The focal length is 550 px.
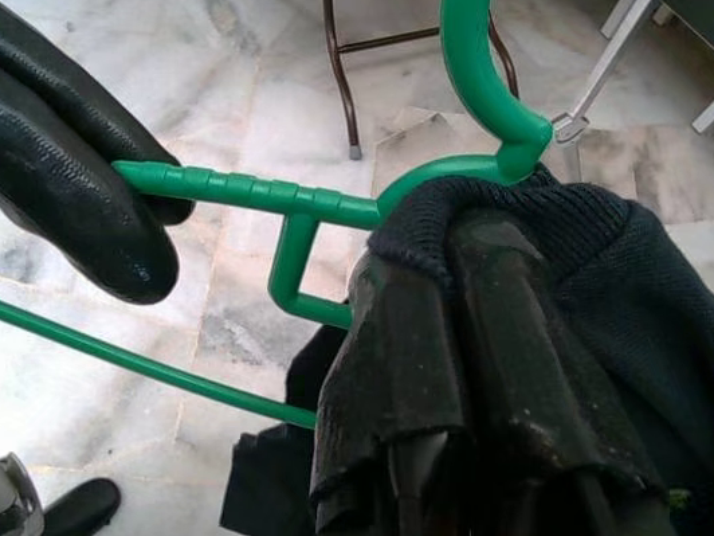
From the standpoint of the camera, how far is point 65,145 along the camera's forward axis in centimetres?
11.5

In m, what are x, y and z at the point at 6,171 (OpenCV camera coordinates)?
(-0.071, -0.019, 0.111)

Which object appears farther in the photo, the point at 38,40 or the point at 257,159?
the point at 257,159

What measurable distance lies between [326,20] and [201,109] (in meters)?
0.313

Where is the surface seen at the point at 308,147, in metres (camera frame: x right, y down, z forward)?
(-0.100, -0.251, 1.139)

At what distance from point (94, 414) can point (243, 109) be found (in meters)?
0.667

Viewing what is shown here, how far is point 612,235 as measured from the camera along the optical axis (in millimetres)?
92

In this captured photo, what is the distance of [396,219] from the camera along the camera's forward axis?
0.271ft

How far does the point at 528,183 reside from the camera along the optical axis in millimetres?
95

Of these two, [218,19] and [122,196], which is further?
[218,19]

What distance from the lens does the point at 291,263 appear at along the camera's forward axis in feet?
0.413

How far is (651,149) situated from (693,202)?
165 millimetres

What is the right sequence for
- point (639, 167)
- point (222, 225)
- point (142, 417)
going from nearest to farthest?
point (142, 417) → point (222, 225) → point (639, 167)

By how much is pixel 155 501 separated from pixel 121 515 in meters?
0.048

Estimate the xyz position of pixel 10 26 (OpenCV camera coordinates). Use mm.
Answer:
(-79, -55, 127)

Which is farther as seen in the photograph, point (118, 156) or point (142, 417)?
point (142, 417)

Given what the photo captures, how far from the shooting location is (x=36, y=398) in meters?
0.840

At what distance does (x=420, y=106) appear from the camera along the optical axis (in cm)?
125.0

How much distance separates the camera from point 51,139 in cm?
11.4

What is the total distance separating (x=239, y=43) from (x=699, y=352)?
1320 millimetres

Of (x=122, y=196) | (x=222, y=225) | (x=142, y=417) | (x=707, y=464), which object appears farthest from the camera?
(x=222, y=225)

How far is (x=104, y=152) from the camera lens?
12.8cm

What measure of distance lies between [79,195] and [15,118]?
19mm
